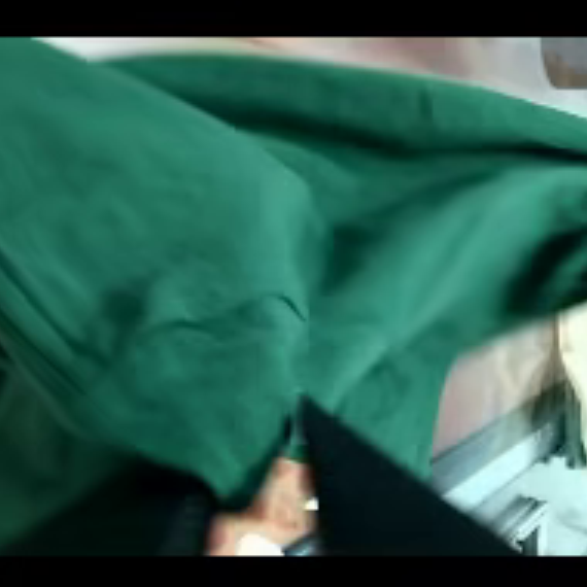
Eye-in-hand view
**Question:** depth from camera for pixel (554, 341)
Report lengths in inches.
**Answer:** 37 in

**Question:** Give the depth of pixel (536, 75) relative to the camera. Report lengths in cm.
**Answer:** 80 cm

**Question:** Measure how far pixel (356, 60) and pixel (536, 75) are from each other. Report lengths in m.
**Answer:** 0.32 m

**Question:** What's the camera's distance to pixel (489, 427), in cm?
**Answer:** 83 cm

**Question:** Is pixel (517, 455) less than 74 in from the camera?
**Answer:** yes

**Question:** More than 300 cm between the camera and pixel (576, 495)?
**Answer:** no

